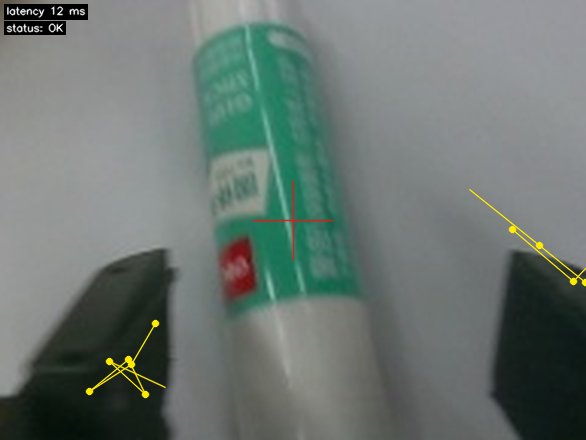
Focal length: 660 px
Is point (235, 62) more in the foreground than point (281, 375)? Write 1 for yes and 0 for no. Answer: 0
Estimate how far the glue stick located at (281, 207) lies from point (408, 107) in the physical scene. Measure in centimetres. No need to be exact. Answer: 5
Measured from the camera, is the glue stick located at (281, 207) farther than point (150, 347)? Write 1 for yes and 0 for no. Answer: 1
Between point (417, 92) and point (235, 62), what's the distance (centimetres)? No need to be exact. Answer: 5
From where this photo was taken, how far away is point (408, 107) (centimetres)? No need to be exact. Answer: 15
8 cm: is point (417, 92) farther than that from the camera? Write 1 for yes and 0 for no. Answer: 1
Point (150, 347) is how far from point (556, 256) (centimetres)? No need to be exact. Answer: 9
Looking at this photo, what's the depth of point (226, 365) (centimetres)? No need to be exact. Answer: 13
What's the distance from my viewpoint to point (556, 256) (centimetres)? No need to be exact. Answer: 14
